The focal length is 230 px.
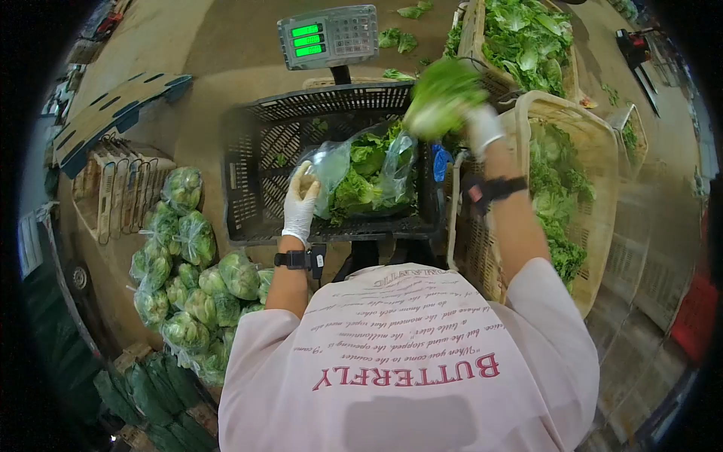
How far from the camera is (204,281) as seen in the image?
1.096m

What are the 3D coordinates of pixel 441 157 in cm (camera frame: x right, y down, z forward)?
(16.6, -17.8, 52.2)

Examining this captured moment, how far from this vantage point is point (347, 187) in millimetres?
540

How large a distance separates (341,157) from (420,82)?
0.263 m

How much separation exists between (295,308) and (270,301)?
4.8 cm

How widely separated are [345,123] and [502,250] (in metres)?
0.605

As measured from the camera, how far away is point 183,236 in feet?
3.580

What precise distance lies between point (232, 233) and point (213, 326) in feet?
3.086

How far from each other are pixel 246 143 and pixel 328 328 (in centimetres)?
71.1

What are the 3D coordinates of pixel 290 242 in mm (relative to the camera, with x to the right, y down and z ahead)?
(-154, 21, 417)

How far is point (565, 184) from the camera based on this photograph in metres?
0.522

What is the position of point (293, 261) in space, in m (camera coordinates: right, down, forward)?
(-0.146, 0.056, 0.410)

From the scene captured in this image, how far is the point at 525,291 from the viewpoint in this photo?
0.272m

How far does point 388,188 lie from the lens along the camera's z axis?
0.608m

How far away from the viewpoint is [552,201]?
1.704 ft

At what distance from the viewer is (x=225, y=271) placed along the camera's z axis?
111.6 cm

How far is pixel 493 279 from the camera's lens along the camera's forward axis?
577 millimetres
